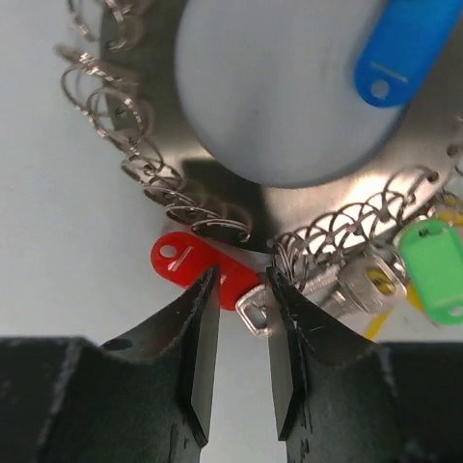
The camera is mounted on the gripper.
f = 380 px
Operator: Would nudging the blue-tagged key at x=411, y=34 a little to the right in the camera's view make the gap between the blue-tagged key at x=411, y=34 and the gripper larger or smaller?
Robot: larger
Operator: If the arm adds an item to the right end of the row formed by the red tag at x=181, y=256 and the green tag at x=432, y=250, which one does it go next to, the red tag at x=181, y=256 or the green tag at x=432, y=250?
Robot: the green tag
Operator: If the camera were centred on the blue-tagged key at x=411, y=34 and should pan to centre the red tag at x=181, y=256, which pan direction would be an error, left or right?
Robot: right
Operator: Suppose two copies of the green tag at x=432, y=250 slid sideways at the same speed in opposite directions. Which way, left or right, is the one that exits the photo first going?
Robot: right
